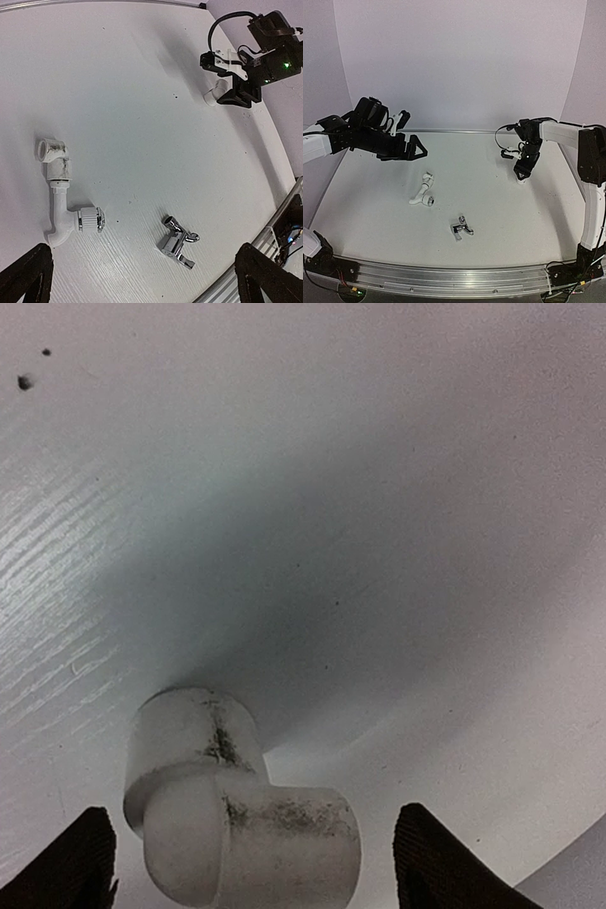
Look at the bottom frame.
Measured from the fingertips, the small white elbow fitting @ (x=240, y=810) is 2 centimeters away.
